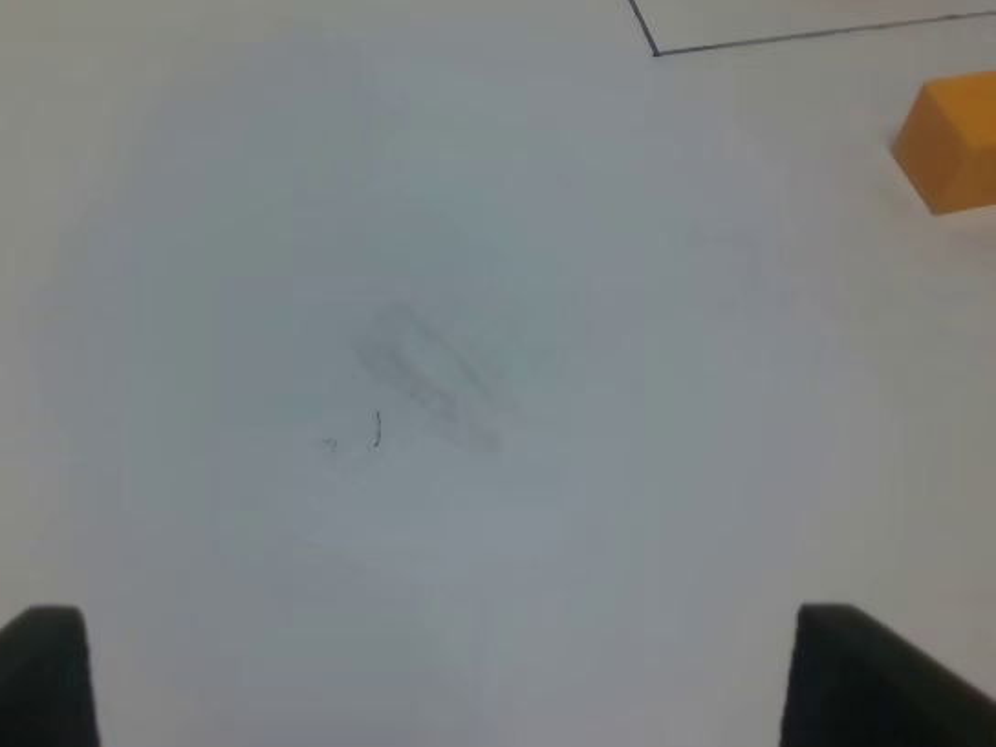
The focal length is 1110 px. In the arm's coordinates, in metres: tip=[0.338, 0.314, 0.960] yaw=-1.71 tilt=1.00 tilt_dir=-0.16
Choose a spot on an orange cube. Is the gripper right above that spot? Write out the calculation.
Orange cube: at (945, 149)
Spot straight below the gripper: below the image
Error right in the image ≈ 0.217 m
Error up in the image ≈ 0.280 m
Image right, in the arm's axes = (cos(yaw), sin(yaw)) = (cos(-1.71), sin(-1.71)) = (-0.139, -0.990)
Image up, in the arm's axes = (-sin(yaw), cos(yaw)) = (0.990, -0.139)
Move = error right · image right + error up · image up = 0.217 · (-0.139, -0.990) + 0.280 · (0.990, -0.139) = (0.247, -0.254) m
Goal = tip + move = (0.338, 0.314) + (0.247, -0.254) = (0.585, 0.060) m
Length of the move = √(0.247² + (-0.254)²) = 0.354 m
Lined up (within 0.02 m)? 0.354 ≥ 0.02, so no
